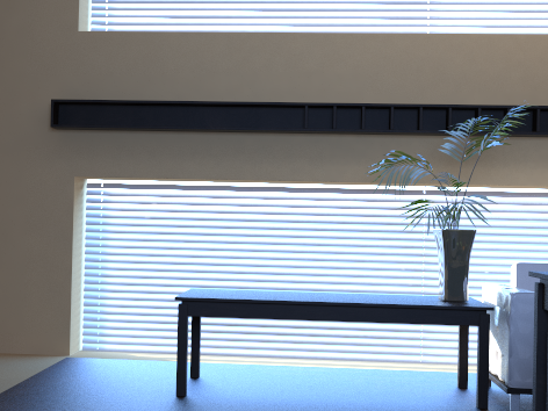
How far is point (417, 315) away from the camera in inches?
244

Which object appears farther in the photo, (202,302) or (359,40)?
(359,40)

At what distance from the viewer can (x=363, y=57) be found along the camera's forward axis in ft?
25.9

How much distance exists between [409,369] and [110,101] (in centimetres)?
302

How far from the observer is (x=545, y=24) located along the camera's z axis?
8.22m

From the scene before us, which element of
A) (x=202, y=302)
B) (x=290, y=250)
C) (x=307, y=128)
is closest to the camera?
(x=202, y=302)

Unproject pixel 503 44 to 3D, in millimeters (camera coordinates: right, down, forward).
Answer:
(1716, -1208, 7873)

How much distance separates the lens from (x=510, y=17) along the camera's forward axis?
27.0 feet

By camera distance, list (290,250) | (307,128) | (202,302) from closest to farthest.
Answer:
(202,302), (307,128), (290,250)

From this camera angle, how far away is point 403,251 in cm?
823

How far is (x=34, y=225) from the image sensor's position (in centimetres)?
795

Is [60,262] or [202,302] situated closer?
[202,302]

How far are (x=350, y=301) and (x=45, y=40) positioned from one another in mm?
3377

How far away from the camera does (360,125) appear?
7860 millimetres

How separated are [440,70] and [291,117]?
46.2 inches

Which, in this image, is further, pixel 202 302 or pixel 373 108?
pixel 373 108

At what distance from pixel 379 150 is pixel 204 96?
139cm

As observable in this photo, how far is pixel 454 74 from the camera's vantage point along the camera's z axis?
7.88m

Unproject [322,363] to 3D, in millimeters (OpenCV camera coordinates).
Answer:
(366, 1218, 7946)

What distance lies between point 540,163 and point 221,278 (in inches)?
103

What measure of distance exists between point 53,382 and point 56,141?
217cm

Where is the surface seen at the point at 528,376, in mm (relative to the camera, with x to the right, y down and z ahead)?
(1475, 995, 6089)

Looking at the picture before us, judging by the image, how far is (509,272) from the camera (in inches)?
322
